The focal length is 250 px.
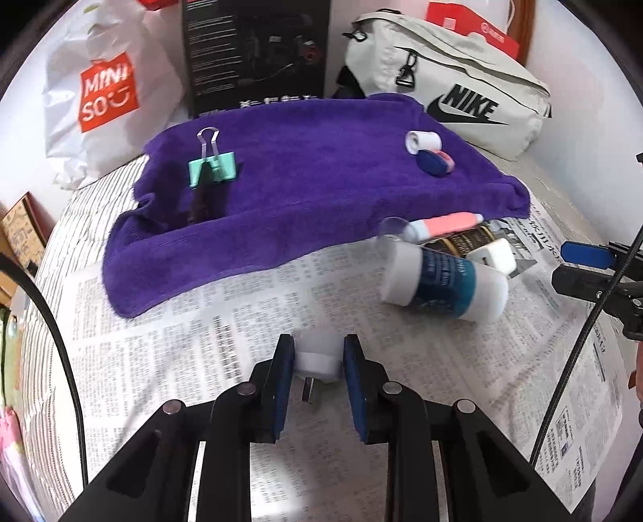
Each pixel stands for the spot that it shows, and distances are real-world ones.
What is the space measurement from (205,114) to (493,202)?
1.288ft

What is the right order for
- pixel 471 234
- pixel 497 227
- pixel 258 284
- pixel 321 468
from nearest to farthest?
pixel 321 468 < pixel 258 284 < pixel 471 234 < pixel 497 227

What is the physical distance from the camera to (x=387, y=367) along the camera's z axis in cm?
12.3

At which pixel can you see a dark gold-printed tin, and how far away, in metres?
(462, 240), 0.166 metres

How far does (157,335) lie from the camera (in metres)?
0.126

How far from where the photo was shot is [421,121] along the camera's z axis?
262 mm

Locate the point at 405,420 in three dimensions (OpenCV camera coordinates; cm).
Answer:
(2.6, 4.1, 6.1)

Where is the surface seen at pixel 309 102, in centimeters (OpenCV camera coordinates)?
(-1.1, -21.9, 25.0)

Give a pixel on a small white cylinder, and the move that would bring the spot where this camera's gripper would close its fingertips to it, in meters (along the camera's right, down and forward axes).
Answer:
(423, 140), offset (0.116, -0.187, 0.092)

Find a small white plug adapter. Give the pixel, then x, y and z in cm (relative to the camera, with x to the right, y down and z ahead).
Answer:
(317,357), at (0.0, 3.5, 10.6)

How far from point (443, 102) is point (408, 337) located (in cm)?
34.6

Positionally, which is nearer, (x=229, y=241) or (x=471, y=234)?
(x=229, y=241)

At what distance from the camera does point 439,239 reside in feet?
0.541

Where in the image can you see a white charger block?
(496, 257)

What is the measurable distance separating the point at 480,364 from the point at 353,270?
4.03 inches

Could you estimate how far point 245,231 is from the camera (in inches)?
5.20

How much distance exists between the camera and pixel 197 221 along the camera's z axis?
0.470ft

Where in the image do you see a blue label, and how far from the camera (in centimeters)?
(442, 284), 11.6 centimeters

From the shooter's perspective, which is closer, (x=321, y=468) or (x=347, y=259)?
(x=321, y=468)

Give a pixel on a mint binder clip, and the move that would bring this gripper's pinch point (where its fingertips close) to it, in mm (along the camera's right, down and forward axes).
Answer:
(215,166), offset (-90, -135, 58)

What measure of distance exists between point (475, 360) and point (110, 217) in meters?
0.337

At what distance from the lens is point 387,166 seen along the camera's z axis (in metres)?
0.222

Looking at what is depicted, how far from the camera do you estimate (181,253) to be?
4.93 inches
